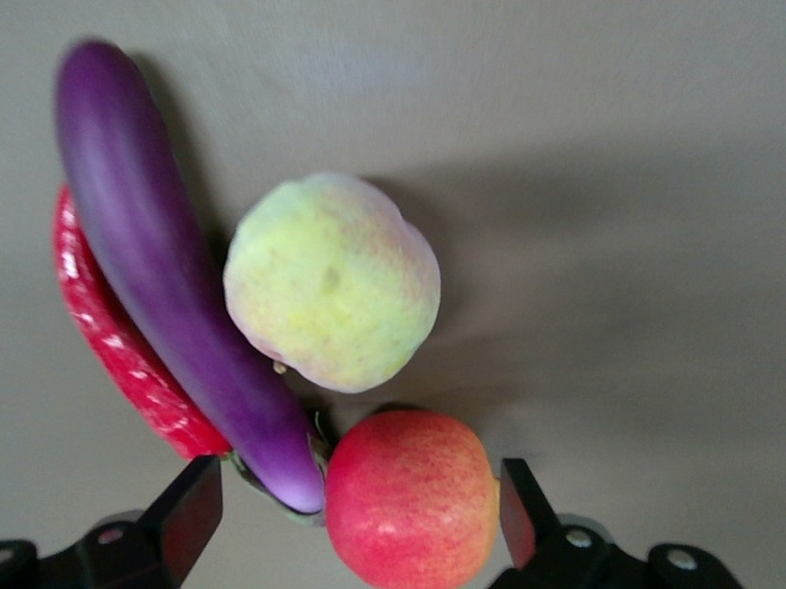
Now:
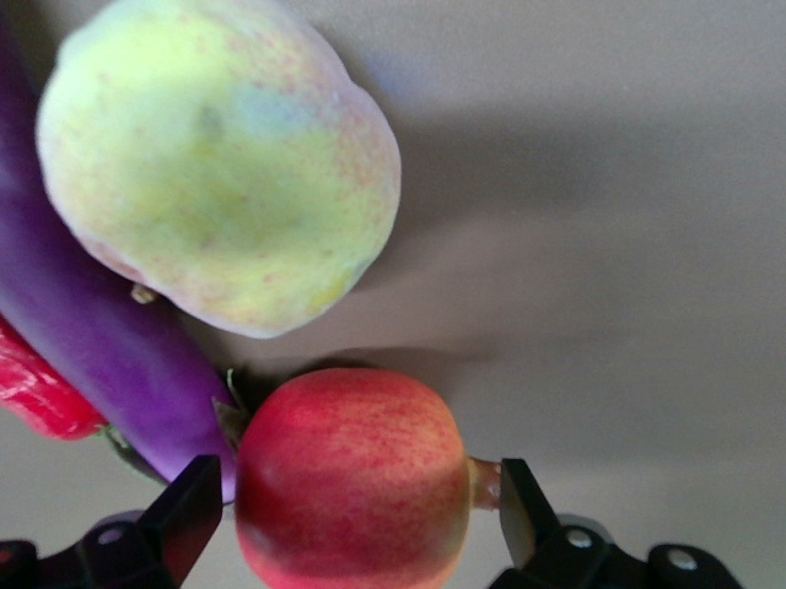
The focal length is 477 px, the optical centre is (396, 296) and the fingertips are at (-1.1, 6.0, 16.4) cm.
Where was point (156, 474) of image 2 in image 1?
[265, 489]
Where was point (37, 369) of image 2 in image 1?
[188, 413]
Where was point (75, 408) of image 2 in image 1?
[211, 440]
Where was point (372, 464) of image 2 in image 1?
[425, 479]
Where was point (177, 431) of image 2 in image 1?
[283, 458]
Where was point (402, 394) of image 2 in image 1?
[444, 430]
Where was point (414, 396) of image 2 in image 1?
[453, 431]
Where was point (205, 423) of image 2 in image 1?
[302, 453]
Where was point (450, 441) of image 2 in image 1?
[480, 464]
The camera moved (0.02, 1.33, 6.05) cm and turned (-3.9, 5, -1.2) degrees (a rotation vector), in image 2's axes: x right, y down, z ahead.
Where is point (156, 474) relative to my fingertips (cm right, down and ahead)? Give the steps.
Same point in image 1: (265, 489)
Lens distortion: small
Corrected for the turn = (265, 489) rotated by (3.9, -5, 1.2) degrees = (219, 454)
Parallax in x = 219 - 156 = 63 px
Pixels from centre = 219 - 396 = -177 px
Depth = (focal length * move right - pixels from centre * move ahead) / parallax = (477 * 0.02 - (-177) * 6.05) / 63 = (9.54 - (-1070.85)) / 63 = 1080.39 / 63 = 17.1 cm
Right of the camera ≈ -8.7 cm
Down from the camera ≈ 6.5 cm
Offset = (right, down, depth) - fingertips = (-8.7, 6.5, 17.1) - (-1.1, 6.0, 16.4) = (-7.6, 0.5, 0.7) cm
Between the fingers? no
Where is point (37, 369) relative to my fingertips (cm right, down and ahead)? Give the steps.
Same point in image 1: (188, 413)
Lens distortion: small
Corrected for the turn = (188, 413) rotated by (3.9, -5, 1.2) degrees = (138, 378)
Parallax in x = 138 - 37 = 101 px
Pixels from centre = 138 - 396 = -258 px
Depth = (focal length * move right - pixels from centre * move ahead) / parallax = (477 * 0.02 - (-258) * 6.05) / 101 = (9.54 - (-1560.9)) / 101 = 1570.44 / 101 = 15.5 cm
Right of the camera = (x - centre x) * depth / focal length = (37 - 396) * 15.5 / 477 = -11.7 cm
Down from the camera = (y - centre y) * depth / focal length = (369 - 296) * 15.5 / 477 = 2.4 cm
Offset = (right, down, depth) - fingertips = (-11.7, 2.4, 15.5) - (-1.1, 6.0, 16.4) = (-10.6, -3.6, -0.9) cm
Between the fingers? no
